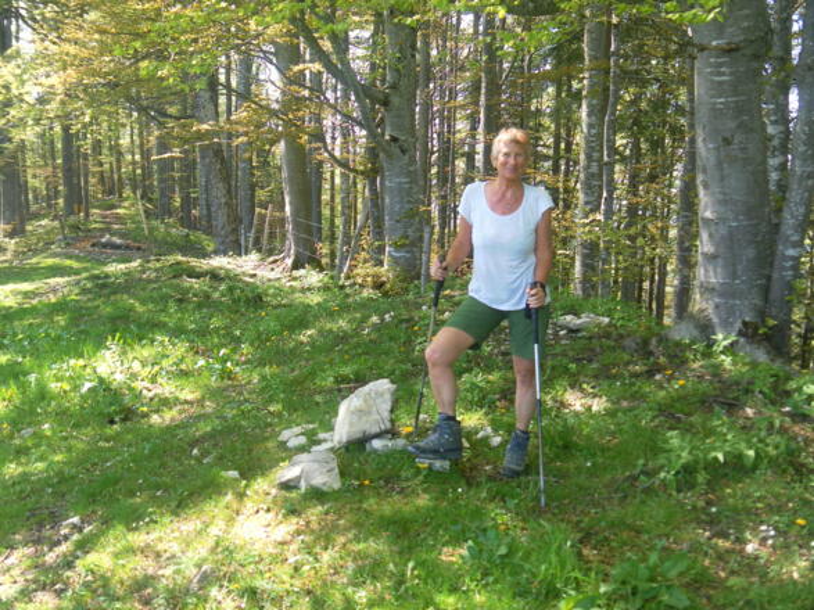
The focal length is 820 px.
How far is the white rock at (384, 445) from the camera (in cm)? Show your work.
Endpoints: (366, 445), (407, 445)
Physical size: about 21.2 cm
Size in pixels = 407 - 366 = 41 px
Depth = focal length * physical size / size in pixels = 820 * 21.2 / 41 = 424.0 cm
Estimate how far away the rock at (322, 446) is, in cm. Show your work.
Endpoints: (310, 448), (335, 446)
Physical size: about 13.4 cm
Size in pixels = sqrt((335 - 310)^2 + (448 - 446)^2) = 25 px
Depth = focal length * physical size / size in pixels = 820 * 13.4 / 25 = 439.5 cm
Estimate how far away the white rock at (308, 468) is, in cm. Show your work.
Endpoints: (276, 477), (340, 477)
Physical size: about 30.1 cm
Size in pixels = 340 - 276 = 64 px
Depth = focal length * physical size / size in pixels = 820 * 30.1 / 64 = 385.7 cm
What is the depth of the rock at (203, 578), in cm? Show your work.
Endpoints: (210, 565), (192, 590)
Physical size: about 10.9 cm
Size in pixels = sqrt((210 - 192)^2 + (590 - 565)^2) = 31 px
Depth = focal length * physical size / size in pixels = 820 * 10.9 / 31 = 288.3 cm
